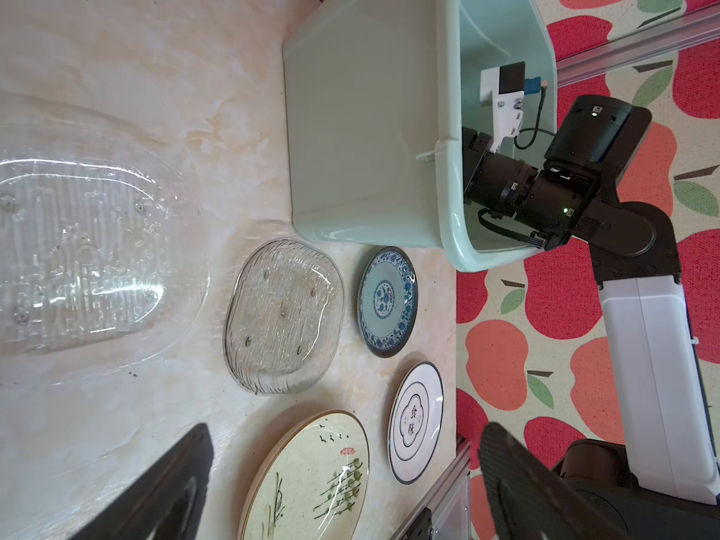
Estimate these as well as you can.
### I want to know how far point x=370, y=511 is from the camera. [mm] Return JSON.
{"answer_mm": 450}

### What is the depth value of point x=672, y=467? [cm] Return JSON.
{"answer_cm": 28}

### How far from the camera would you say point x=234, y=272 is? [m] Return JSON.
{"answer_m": 0.28}

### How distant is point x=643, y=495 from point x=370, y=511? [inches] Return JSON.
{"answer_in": 13}

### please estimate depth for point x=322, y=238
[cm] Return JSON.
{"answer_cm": 31}

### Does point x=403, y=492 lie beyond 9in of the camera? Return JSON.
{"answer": true}

